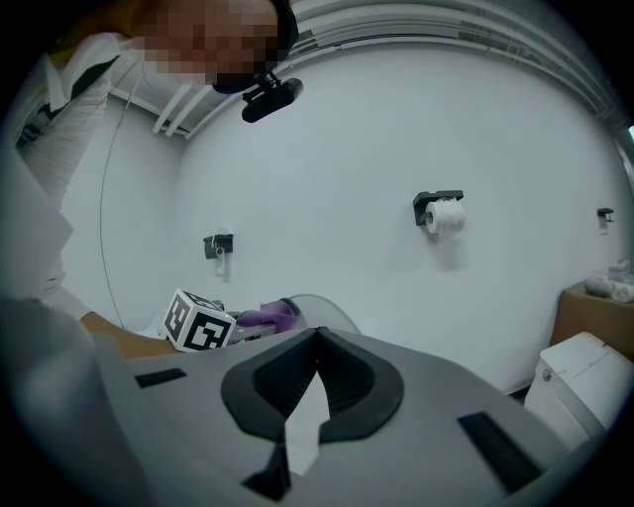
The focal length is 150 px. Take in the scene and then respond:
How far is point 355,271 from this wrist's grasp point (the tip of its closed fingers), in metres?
0.491

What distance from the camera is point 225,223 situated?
849 millimetres

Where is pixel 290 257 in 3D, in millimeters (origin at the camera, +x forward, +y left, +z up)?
(673, 121, -10)

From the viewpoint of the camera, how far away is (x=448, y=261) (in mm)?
449

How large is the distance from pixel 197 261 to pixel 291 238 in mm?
864

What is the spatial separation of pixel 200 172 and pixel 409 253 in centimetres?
164.4

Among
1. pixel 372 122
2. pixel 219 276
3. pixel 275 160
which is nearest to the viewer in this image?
pixel 372 122

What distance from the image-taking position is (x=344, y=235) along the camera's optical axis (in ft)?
1.937

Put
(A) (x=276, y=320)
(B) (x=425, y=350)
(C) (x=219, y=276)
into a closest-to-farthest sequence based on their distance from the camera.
(A) (x=276, y=320) → (B) (x=425, y=350) → (C) (x=219, y=276)

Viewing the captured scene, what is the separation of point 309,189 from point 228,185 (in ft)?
2.030

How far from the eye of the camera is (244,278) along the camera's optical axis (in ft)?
2.552

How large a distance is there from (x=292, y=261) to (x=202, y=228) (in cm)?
83.7

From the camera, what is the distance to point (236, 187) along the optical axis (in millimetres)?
825

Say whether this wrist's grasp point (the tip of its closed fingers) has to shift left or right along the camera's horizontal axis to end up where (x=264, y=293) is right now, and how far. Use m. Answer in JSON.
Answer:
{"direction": "left", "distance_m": 0.265}

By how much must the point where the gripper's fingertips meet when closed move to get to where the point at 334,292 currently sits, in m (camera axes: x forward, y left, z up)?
(0.493, -0.076, -0.098)

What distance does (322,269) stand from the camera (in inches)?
24.39

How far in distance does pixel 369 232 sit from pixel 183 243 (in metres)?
1.496

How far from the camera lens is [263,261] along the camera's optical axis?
0.731 metres

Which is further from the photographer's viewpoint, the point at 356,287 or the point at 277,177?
the point at 277,177

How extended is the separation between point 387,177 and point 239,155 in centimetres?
94.3

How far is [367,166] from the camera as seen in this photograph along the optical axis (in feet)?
1.834

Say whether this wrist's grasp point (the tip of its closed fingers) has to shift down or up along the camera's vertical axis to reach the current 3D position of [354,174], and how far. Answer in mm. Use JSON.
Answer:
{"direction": "up", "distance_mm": 396}

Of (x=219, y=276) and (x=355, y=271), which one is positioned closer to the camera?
(x=355, y=271)

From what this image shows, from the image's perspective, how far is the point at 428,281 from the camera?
47.5 centimetres

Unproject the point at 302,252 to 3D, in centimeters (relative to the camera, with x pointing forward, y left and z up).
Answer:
(65.2, 6.5, 1.7)

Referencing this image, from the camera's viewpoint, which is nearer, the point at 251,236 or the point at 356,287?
the point at 356,287

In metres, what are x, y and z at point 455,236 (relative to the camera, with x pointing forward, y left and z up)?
(0.439, -0.513, 0.074)
